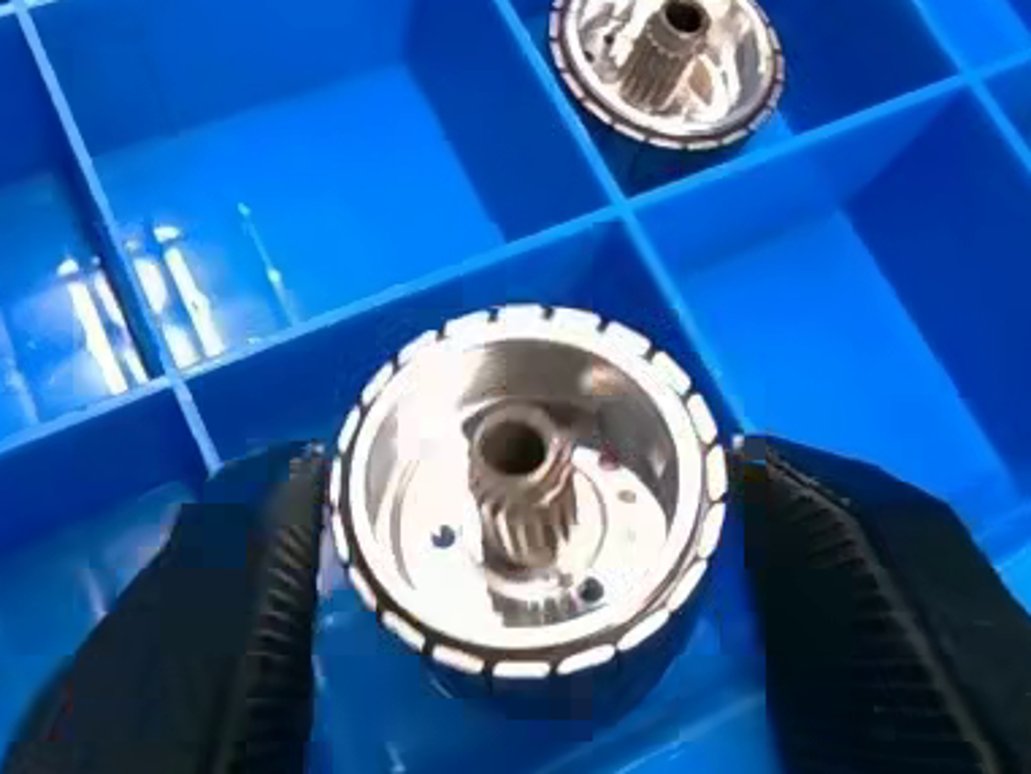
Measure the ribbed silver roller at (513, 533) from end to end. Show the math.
Actual size: about 3.8 cm
Edges: (460, 689), (589, 315)
Size in pixels = sqrt((589 - 460)^2 + (689 - 315)^2) = 396 px
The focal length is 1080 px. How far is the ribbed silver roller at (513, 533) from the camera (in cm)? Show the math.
Depth = focal length * actual size / size in pixels = 1080 * 3.8 / 396 = 10.4 cm
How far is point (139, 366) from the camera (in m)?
0.157
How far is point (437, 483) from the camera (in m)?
0.105
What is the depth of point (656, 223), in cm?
14.4
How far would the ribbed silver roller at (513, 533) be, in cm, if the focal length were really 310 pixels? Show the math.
Depth = focal length * actual size / size in pixels = 310 * 3.8 / 396 = 3.0 cm
